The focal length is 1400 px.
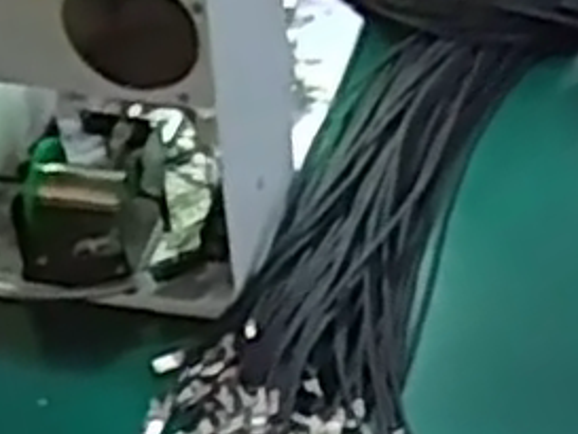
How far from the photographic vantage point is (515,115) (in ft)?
3.573

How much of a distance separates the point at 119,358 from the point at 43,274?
4.10 inches

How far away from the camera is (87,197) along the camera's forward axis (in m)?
0.940

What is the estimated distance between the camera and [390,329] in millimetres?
908

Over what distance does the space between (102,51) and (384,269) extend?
0.247 meters

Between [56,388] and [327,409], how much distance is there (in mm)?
173

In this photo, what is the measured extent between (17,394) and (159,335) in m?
0.095

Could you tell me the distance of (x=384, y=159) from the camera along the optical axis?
101.0 cm

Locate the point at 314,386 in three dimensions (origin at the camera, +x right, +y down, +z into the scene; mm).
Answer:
(16, 102, 858)

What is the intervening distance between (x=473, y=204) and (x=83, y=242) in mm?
279

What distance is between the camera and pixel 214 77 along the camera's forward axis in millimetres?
821

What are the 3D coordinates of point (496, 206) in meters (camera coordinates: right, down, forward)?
(0.152, -0.008, 1.020)

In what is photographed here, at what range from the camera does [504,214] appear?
1.019 meters

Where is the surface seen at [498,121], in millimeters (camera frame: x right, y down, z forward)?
(163, -74, 1079)

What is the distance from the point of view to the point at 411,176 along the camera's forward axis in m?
1.009

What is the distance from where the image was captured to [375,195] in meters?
0.988

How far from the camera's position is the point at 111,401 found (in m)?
0.880
